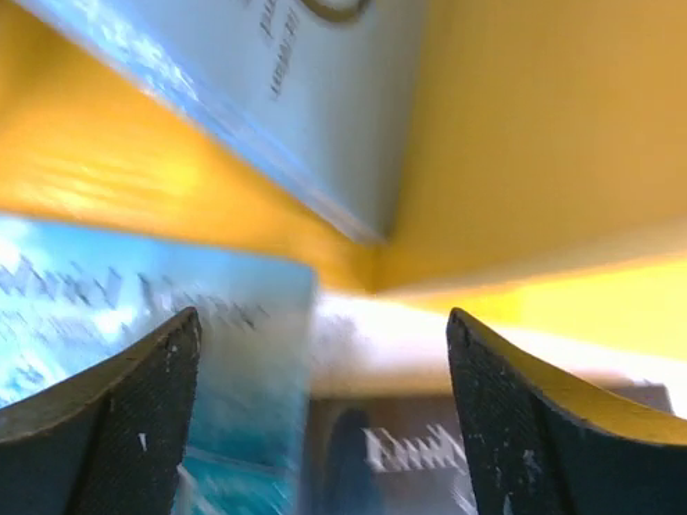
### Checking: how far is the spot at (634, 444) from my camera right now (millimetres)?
62 mm

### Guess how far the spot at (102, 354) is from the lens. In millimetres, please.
145 mm

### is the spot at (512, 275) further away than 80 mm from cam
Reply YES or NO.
YES

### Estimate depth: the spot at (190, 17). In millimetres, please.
97 mm

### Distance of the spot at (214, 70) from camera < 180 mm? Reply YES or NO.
YES

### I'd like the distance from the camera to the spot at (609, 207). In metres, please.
0.096 m

